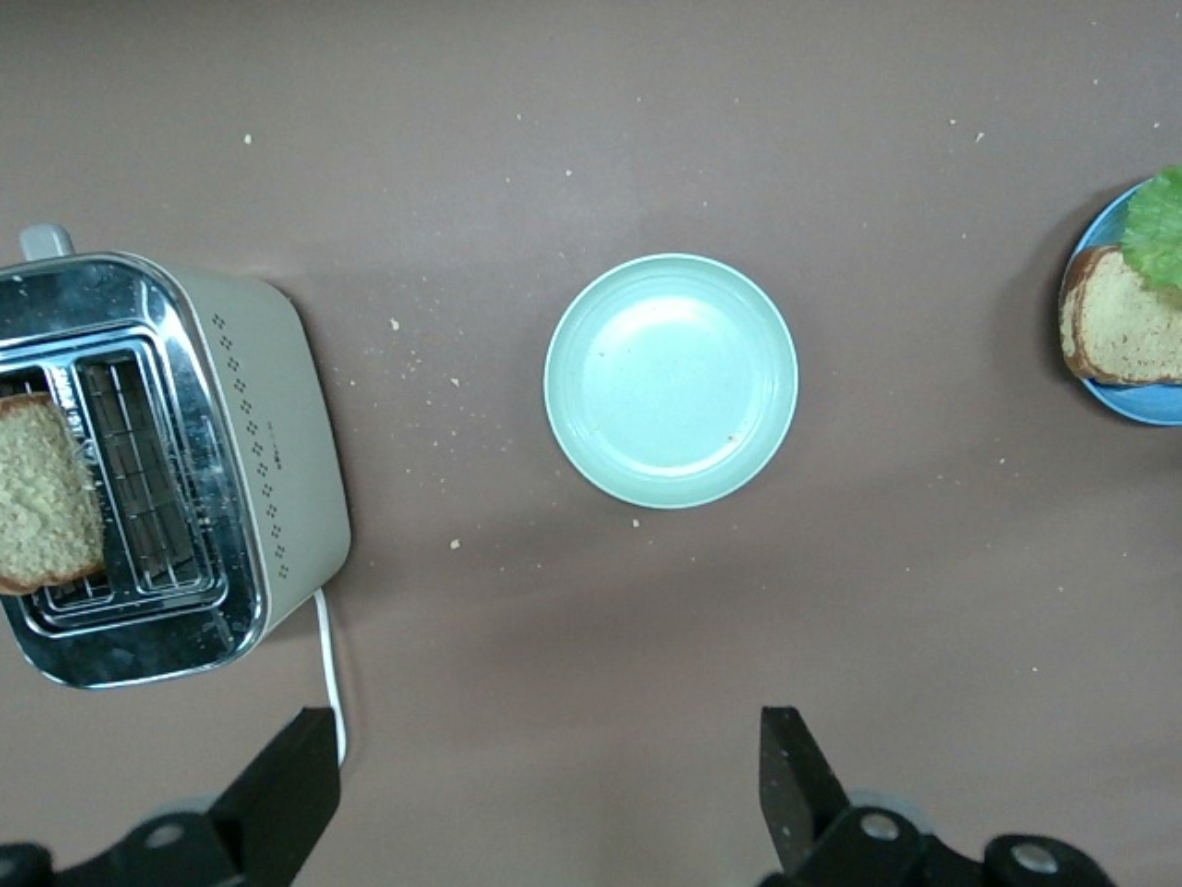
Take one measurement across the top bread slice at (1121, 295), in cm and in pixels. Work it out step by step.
Physical size ≈ 10.2 cm
Edges: (1121, 248), (1121, 383)
Size in pixels = 383 - 248 = 135 px
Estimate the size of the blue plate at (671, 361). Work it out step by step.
Physical size ≈ 19.9 cm
Edges: (543, 380), (796, 380)
Size in pixels = 796 - 543 = 253 px
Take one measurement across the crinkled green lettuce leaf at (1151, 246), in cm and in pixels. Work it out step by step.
Physical size ≈ 8.2 cm
Edges: (1151, 180), (1151, 287)
Size in pixels = 287 - 180 = 107 px
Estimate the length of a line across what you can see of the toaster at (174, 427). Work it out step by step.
Physical size ≈ 23.6 cm
Edges: (172, 268), (179, 674)
Size in pixels = √((179 - 172)² + (674 - 268)²) = 406 px
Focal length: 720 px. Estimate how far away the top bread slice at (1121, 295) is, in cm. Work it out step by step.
Distance from the camera = focal length · physical size / size in pixels = 720 · 10.2 / 135 = 54.4 cm
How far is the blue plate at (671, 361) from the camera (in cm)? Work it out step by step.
Distance from the camera = focal length · physical size / size in pixels = 720 · 19.9 / 253 = 56.6 cm
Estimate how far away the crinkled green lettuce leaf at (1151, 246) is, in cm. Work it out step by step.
Distance from the camera = focal length · physical size / size in pixels = 720 · 8.2 / 107 = 55.2 cm
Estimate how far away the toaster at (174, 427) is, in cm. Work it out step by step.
Distance from the camera = focal length · physical size / size in pixels = 720 · 23.6 / 406 = 41.9 cm
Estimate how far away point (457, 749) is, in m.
0.624
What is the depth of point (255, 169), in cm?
55.0
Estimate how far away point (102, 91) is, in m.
0.539
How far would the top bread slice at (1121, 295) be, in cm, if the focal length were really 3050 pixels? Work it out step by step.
Distance from the camera = focal length · physical size / size in pixels = 3050 · 10.2 / 135 = 230.4 cm
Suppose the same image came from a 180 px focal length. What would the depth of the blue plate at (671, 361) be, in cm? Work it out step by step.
Distance from the camera = focal length · physical size / size in pixels = 180 · 19.9 / 253 = 14.2 cm
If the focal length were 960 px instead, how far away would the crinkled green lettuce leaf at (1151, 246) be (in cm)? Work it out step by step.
Distance from the camera = focal length · physical size / size in pixels = 960 · 8.2 / 107 = 73.6 cm
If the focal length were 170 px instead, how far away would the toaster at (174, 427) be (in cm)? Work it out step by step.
Distance from the camera = focal length · physical size / size in pixels = 170 · 23.6 / 406 = 9.9 cm
